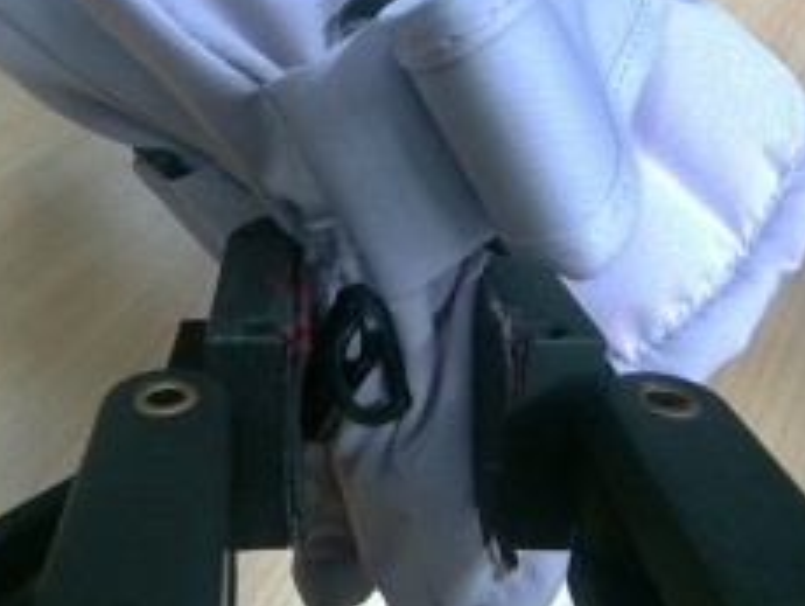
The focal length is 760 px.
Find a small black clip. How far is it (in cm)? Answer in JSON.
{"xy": [355, 352], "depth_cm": 9.0}
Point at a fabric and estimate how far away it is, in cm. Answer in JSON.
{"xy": [554, 113], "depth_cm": 7.1}
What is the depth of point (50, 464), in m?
0.21
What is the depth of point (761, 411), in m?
0.25
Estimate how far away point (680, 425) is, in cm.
6.8
